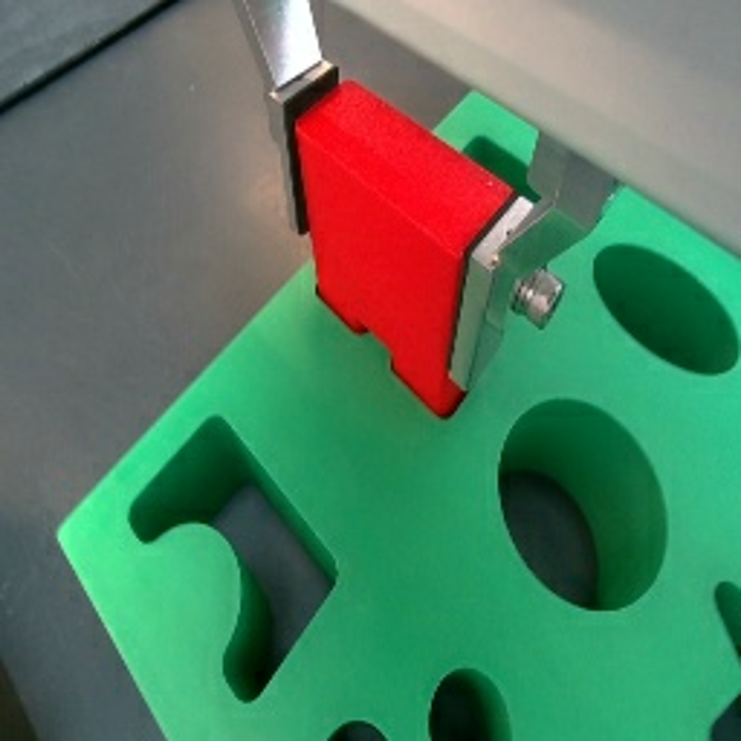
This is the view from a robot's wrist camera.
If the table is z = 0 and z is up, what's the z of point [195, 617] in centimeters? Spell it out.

Five centimetres.

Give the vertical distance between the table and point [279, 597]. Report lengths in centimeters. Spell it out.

Zero centimetres.

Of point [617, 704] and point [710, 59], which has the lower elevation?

Point [617, 704].

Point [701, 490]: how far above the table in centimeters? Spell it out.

Five centimetres.

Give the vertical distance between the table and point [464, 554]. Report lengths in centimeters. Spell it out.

Five centimetres.

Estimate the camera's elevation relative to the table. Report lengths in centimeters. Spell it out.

Nineteen centimetres.

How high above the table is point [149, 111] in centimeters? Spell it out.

Zero centimetres.

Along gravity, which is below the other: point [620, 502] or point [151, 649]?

Point [620, 502].

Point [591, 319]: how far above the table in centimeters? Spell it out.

Five centimetres.

